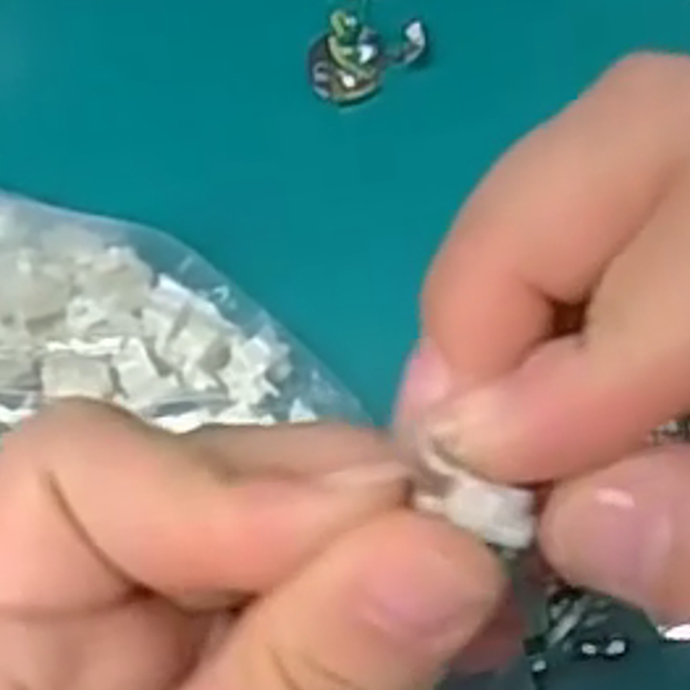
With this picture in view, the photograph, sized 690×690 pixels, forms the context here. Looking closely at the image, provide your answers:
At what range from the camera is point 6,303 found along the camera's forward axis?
0.922 feet

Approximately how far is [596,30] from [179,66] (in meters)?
0.08

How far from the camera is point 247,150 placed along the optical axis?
295 millimetres

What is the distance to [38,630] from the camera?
167 mm

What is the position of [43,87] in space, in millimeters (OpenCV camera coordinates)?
(-58, -49, 305)

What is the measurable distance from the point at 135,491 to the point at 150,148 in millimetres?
143

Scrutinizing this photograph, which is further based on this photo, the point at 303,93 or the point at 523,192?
the point at 303,93

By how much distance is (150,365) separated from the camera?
0.28 meters

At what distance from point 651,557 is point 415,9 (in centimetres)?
16.7

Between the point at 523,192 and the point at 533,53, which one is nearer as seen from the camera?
the point at 523,192

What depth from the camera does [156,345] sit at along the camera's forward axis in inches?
10.93

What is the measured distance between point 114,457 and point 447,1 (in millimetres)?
159

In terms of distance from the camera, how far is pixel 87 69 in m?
0.30

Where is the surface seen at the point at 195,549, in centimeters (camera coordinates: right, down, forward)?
(-1.6, 2.2, 16.3)

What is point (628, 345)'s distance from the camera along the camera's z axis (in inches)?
5.89

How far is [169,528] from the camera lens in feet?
0.54

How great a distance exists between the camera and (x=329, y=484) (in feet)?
0.54

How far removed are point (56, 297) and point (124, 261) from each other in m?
0.01

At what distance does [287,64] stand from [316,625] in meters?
0.16

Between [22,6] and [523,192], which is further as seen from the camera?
[22,6]

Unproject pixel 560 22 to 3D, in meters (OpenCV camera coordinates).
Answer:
(0.042, -0.063, 0.296)
